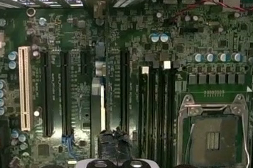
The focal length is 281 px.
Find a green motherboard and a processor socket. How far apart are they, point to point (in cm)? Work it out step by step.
Green motherboard: at (157, 89), depth ≈ 29.3 cm
Processor socket: at (215, 136), depth ≈ 30.0 cm
Gap across the image ≈ 8.3 cm
Depth gap = 30.0 − 29.3 = 0.7 cm
Straight-line distance = √(gap across the image² + depth gap²) = √(8.3² + 0.7²) = 8.3 cm
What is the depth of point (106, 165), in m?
0.108
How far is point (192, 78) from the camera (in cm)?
29.2
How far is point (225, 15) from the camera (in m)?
0.289
